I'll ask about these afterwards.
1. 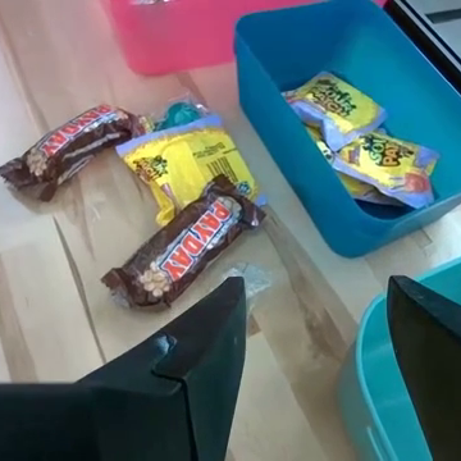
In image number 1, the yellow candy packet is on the right.
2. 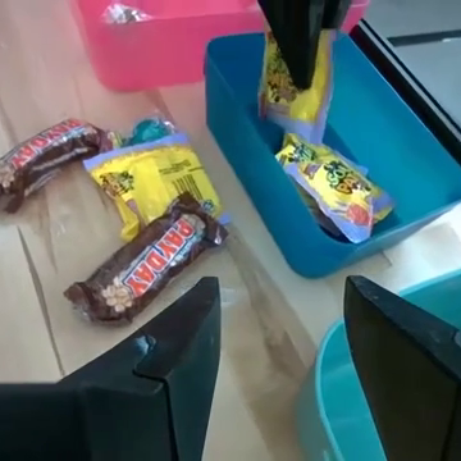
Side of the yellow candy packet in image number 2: left.
